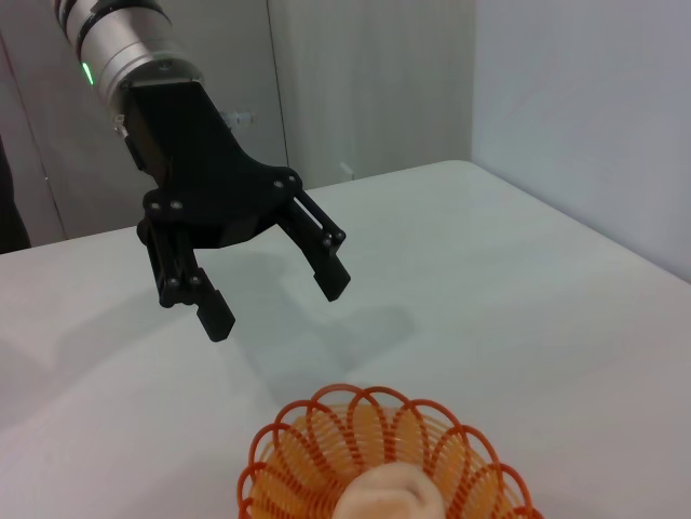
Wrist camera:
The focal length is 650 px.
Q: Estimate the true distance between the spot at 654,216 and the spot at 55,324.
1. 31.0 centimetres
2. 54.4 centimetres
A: 2.
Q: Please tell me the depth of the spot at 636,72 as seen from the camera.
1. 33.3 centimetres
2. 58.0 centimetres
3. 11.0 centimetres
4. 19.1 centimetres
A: 2.
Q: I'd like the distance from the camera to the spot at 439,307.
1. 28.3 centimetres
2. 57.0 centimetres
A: 2.
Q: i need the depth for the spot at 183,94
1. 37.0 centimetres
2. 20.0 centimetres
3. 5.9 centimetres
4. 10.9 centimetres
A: 1.
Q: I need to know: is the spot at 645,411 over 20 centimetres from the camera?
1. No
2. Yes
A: 2.
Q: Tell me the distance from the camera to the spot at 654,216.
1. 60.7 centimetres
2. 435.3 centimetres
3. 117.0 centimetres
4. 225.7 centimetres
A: 1.
